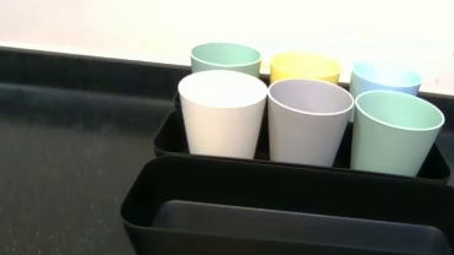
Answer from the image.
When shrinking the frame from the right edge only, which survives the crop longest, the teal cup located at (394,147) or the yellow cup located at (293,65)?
The yellow cup
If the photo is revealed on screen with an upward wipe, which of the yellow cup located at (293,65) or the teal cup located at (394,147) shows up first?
The teal cup
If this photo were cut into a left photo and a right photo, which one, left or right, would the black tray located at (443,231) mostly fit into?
Right
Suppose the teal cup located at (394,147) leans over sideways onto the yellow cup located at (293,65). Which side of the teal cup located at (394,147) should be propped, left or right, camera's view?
Left
